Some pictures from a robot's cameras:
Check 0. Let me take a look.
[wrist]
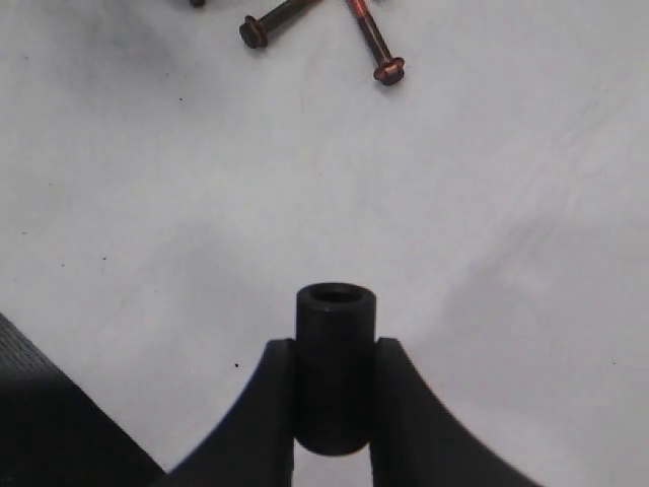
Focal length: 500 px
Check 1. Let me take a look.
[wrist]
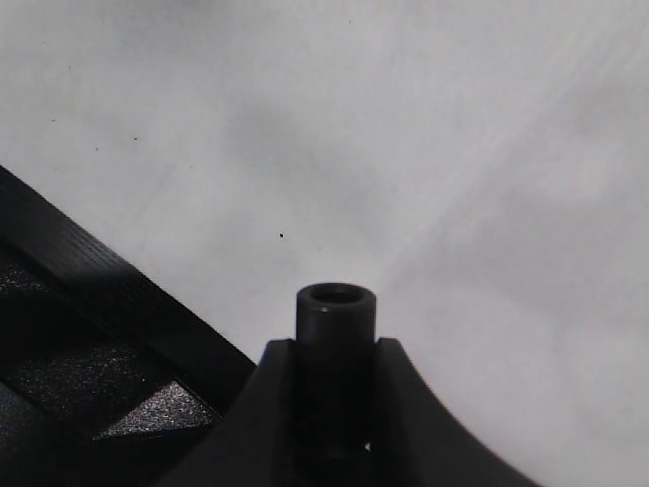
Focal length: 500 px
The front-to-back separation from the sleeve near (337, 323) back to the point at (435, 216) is 0.174 m.
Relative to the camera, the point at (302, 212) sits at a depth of 0.284 m.
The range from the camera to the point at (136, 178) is 0.289 m.
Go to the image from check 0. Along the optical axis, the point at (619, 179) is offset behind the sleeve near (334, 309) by 0.218 m.
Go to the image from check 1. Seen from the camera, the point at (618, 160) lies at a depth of 0.269 m.
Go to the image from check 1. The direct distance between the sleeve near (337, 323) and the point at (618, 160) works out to 0.230 m.
